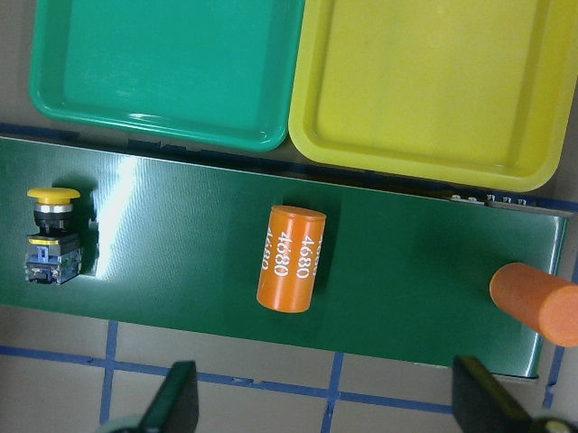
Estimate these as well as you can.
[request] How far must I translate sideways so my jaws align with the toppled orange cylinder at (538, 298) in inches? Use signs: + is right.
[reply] 6.8
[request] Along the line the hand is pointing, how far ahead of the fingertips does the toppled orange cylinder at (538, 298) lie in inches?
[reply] 5.8
